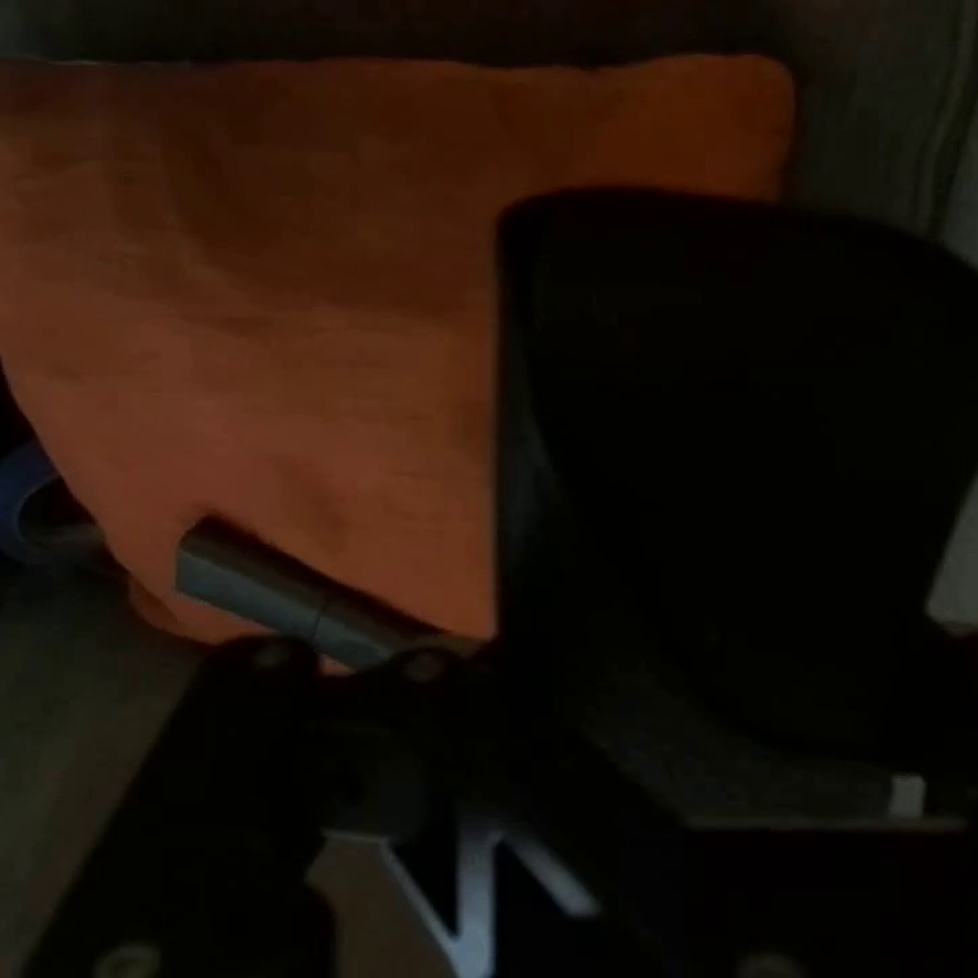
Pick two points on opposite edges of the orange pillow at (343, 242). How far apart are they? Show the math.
Real size ≈ 24.1 cm
Edges: (338, 580), (347, 60)
Size in the image = √((347 − 338)² + (580 − 60)²) = 520 px
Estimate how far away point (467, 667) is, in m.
0.122
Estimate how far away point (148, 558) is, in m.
0.550
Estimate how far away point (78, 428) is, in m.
0.490
